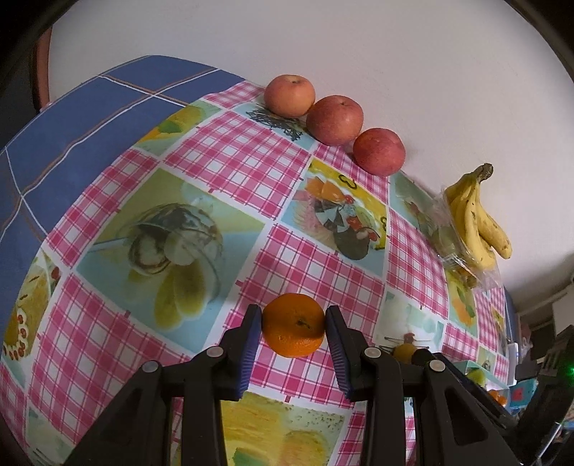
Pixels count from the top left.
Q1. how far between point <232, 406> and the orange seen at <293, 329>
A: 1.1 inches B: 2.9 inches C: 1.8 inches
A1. B

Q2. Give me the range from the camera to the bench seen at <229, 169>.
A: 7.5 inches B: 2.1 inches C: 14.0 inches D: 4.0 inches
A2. A

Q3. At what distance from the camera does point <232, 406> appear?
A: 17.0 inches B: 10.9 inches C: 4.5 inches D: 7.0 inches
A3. C

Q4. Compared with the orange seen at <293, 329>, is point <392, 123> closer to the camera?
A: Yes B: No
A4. B

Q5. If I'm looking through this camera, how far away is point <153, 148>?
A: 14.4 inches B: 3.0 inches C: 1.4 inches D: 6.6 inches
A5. D

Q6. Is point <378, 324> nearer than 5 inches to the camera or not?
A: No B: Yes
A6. A

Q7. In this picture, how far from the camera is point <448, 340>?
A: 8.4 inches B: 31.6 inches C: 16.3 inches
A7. A

